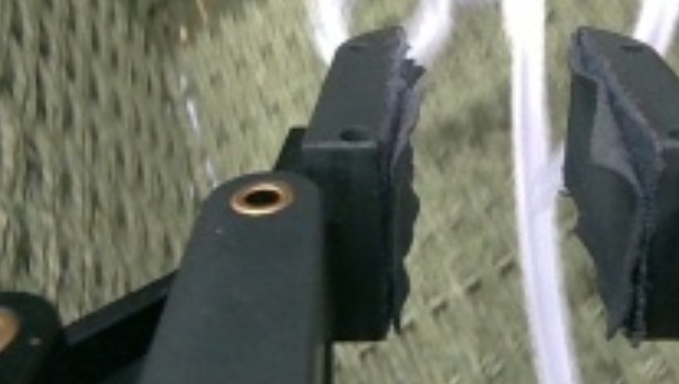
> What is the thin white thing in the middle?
It looks like a white cord or strap.
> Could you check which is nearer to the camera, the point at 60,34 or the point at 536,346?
The point at 536,346.
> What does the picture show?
A black robot gripper with worn padding on its jaws is held over a greenish woven surface, with white cord-like strips around it.
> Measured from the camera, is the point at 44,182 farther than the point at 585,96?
Yes.
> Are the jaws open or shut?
The jaws are open.
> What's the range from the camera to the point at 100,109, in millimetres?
255 mm.
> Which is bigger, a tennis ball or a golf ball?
A tennis ball
